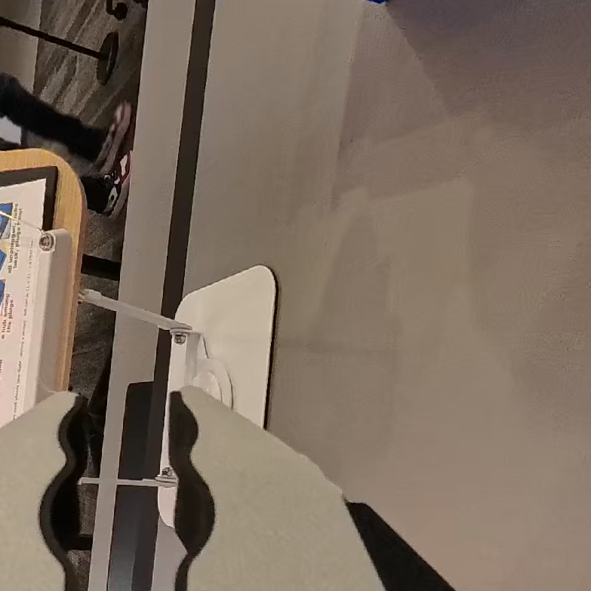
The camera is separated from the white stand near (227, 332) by 53.4 cm.
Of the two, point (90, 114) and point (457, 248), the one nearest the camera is point (457, 248).
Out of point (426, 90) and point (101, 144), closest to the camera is point (426, 90).
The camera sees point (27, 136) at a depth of 351.1 cm.
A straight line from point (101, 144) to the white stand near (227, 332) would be 285.0 cm long.
